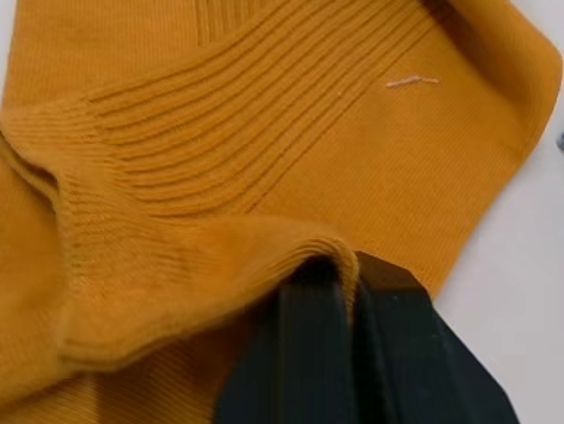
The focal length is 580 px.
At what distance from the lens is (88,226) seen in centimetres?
10.1

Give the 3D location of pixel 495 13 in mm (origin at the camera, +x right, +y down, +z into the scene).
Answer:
(61, -56, 161)

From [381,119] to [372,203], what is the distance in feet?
0.086

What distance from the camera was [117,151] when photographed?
4.69 inches

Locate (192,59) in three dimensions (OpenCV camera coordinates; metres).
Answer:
(-0.021, -0.036, 0.137)

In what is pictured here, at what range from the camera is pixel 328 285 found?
2.96 inches

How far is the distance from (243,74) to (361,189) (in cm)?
4.0

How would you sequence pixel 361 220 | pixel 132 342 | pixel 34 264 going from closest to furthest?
1. pixel 132 342
2. pixel 34 264
3. pixel 361 220

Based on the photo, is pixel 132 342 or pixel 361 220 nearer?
pixel 132 342

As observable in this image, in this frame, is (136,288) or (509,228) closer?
(136,288)

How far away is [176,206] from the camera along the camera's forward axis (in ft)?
0.383

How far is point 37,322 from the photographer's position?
100 mm

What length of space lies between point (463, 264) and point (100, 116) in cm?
9.0

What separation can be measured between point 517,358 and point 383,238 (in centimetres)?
4.3

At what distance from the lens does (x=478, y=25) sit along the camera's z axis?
164 mm

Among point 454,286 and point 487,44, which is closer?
point 454,286

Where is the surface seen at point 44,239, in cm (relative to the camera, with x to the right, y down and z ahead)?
(-4.5, 0.5, 10.9)

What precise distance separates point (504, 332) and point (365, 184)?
0.157ft

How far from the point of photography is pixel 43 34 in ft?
0.431

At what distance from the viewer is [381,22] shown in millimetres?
162

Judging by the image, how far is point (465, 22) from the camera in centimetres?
17.0

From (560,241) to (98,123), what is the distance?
0.392ft

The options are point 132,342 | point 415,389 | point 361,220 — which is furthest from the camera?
point 361,220
